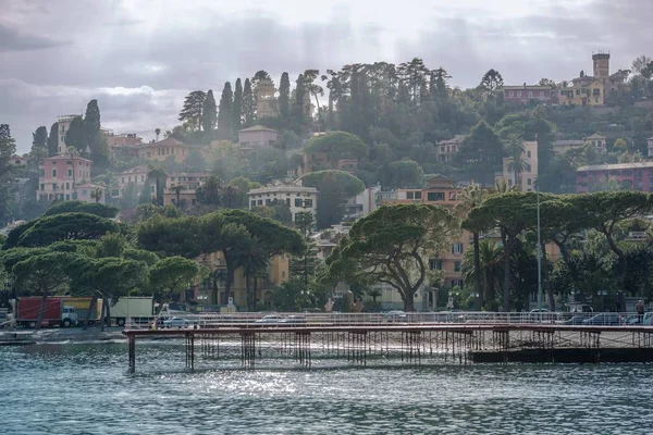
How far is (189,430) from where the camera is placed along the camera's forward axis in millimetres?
64625

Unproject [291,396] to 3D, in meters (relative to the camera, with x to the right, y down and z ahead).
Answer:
(-2.23, 11.26, 76.94)

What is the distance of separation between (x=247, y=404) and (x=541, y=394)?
60.6 ft

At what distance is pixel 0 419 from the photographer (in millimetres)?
69750

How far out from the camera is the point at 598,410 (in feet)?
231

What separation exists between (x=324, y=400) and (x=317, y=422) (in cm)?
757

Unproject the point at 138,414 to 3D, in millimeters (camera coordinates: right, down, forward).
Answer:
(-10728, 11288, 69875)

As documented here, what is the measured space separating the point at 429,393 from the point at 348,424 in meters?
12.0

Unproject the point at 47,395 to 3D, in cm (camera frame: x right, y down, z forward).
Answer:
(-1818, 1159, 7962)

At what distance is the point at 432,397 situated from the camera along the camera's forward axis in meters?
75.5

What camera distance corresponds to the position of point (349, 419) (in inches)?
2687

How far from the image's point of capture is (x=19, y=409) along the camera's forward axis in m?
73.4

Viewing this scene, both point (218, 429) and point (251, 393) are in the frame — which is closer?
point (218, 429)

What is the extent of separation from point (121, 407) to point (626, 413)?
1159 inches

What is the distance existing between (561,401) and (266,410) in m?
17.7

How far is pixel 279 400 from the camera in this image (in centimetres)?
7525

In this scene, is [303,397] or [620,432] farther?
[303,397]

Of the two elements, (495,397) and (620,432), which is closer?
(620,432)

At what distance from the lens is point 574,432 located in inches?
2509

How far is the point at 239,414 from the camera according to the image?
70188mm

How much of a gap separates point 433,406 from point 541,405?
643 centimetres
